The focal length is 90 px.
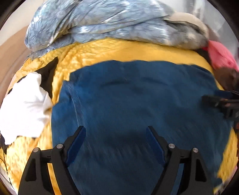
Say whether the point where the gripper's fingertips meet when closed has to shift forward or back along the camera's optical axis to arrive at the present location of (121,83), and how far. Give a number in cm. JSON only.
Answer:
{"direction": "forward", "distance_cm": 2.8}

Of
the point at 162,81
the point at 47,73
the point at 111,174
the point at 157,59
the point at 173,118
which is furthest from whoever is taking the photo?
the point at 157,59

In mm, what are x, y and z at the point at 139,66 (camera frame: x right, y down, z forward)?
(46, -72, 167)

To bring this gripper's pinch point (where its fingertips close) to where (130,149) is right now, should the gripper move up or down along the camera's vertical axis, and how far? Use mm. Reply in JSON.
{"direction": "down", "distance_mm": 29}

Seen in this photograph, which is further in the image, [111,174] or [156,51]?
[156,51]

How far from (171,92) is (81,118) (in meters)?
0.164

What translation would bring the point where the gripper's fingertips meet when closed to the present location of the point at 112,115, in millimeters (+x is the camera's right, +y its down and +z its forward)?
(-6, -16, 9)

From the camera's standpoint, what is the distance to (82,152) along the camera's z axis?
115 mm

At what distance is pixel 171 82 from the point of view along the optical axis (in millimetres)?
158

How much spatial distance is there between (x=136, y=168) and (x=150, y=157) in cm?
2.5

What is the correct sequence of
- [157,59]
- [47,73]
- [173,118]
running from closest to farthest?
[173,118] → [47,73] → [157,59]

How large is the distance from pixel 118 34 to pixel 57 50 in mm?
320

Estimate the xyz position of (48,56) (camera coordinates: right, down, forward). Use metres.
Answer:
(-0.346, -0.239, 0.333)

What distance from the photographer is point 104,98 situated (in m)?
0.151

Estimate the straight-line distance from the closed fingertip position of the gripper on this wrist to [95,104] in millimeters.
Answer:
50

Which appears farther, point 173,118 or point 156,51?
point 156,51

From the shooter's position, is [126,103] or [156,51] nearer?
[126,103]

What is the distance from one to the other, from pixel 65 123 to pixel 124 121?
0.099 metres

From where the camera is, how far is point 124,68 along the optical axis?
0.554 ft

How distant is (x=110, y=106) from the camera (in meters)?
0.146

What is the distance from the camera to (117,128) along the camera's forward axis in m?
0.130

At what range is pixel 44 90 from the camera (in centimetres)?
18.4

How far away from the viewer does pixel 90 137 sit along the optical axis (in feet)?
0.416

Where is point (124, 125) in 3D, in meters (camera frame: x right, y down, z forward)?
(0.011, 0.034, 0.131)

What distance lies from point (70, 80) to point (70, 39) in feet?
1.212

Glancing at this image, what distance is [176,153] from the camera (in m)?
0.057

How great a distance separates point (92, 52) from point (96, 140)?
306mm
